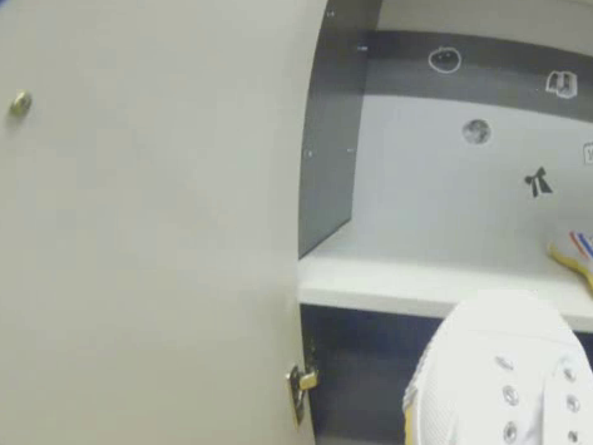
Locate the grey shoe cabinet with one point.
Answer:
(533,174)

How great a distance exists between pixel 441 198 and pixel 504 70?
0.222 meters

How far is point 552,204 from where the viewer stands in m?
0.459

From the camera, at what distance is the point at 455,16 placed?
45.8cm

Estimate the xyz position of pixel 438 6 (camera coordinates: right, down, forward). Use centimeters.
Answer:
(15.0, -34.9, 46.2)

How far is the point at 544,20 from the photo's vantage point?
1.364ft

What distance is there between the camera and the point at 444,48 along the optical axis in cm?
47.4

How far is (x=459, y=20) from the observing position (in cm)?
45.8

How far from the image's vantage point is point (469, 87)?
47.4cm

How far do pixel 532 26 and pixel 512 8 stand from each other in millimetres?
43

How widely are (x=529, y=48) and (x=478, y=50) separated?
7.1cm

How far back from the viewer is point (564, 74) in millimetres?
427

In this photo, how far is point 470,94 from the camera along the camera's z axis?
47.5 cm

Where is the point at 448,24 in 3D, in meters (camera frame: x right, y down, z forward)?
(0.167, -0.318, 0.464)

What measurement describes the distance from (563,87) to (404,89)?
21.6cm
